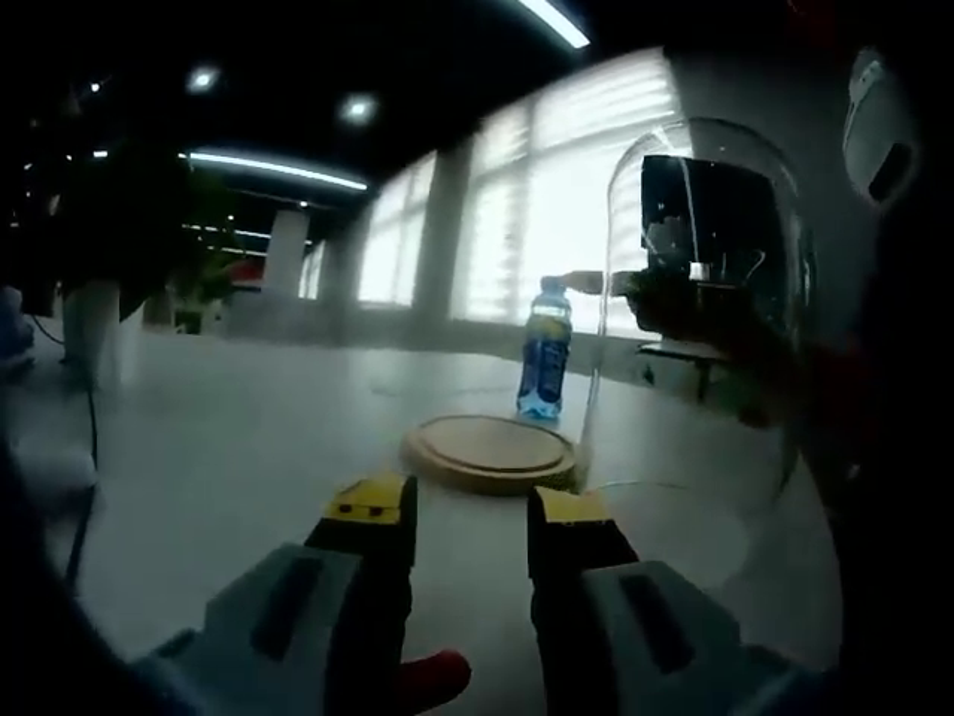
**Question:** What would the bottle near (x=547, y=327) measure tip to tip (cm)?
**Answer:** ~21.3 cm

**Question:** I'm curious how wide the bottle near (x=547, y=327) is. Report lengths in cm.
**Answer:** ~6.5 cm

